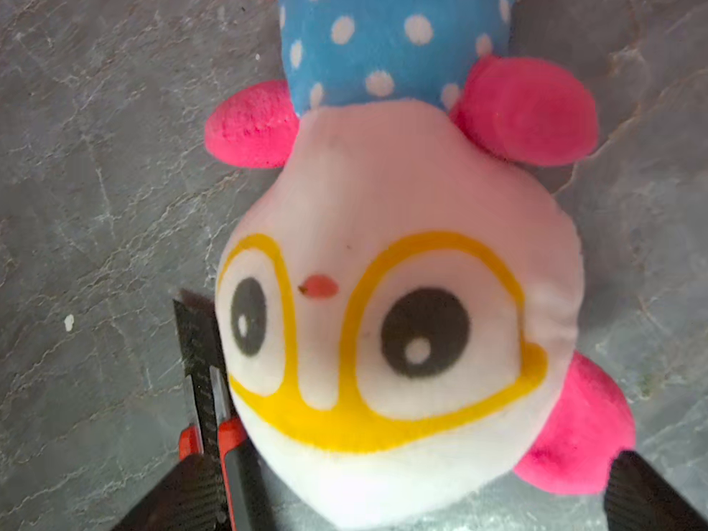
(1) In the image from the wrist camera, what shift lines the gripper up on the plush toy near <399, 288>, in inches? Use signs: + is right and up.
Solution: 0.0, 0.8
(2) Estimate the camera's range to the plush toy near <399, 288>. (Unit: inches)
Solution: 4.6
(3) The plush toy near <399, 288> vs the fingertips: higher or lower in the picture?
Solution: higher
